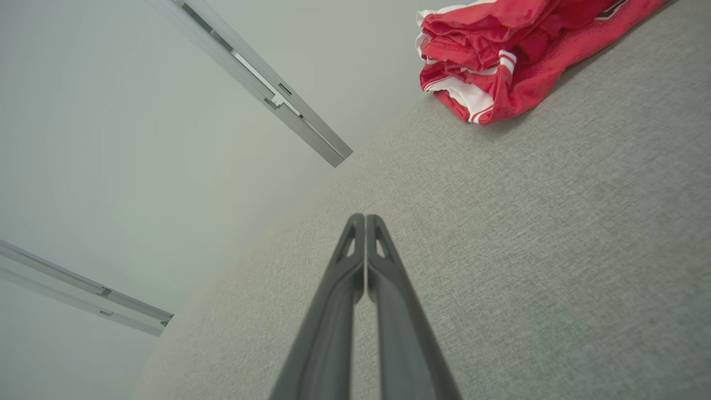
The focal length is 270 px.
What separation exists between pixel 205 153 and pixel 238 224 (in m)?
0.252

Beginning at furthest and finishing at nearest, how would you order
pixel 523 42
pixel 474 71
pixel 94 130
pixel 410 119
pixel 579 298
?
pixel 94 130 → pixel 410 119 → pixel 474 71 → pixel 523 42 → pixel 579 298

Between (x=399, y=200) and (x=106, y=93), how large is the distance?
0.760 metres

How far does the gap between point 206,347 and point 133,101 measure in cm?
60.8

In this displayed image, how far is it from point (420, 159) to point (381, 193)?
0.180 feet

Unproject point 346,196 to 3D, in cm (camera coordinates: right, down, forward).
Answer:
(-1.0, -0.3, 35.4)

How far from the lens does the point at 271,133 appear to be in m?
0.718

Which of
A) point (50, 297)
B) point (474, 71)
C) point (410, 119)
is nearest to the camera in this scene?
point (474, 71)

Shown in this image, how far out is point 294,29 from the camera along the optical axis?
1.933 feet

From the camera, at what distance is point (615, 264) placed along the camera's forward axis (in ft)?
0.443

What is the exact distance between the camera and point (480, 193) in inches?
8.41

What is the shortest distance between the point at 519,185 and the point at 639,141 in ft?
0.229

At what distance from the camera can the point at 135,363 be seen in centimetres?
89.1

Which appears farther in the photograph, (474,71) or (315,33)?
(315,33)

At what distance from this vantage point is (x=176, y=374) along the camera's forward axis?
0.396 meters

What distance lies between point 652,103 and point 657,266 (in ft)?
0.367

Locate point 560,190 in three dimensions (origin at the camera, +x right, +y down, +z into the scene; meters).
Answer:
(0.132, -0.006, 0.173)

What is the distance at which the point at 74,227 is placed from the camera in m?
0.822

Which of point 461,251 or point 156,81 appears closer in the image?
point 461,251

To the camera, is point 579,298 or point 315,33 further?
point 315,33

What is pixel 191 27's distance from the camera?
0.570m

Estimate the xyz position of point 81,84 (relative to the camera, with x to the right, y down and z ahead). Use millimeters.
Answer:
(-630, -267, 603)

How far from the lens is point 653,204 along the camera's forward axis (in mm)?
137
